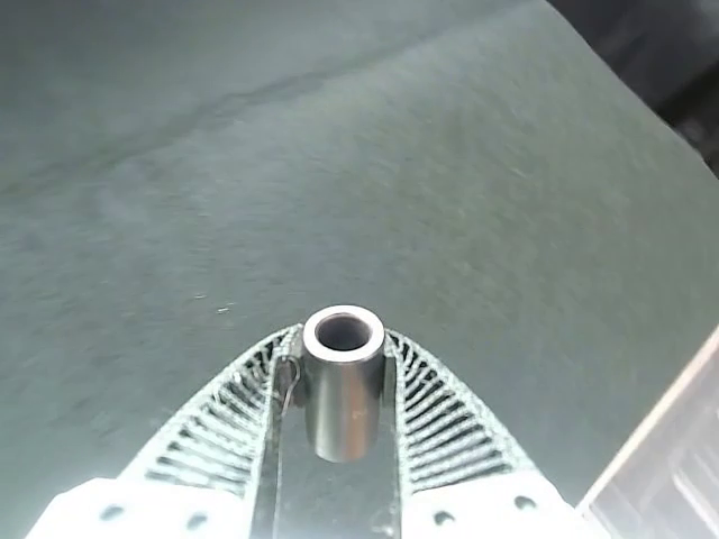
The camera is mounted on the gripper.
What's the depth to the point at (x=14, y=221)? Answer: 24.8 cm
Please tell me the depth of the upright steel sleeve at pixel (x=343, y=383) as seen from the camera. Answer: 12.1 cm
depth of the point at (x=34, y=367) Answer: 22.3 cm
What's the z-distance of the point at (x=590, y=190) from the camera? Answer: 37.2 cm
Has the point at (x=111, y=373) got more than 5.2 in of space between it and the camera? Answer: yes
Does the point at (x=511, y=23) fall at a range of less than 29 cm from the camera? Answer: no
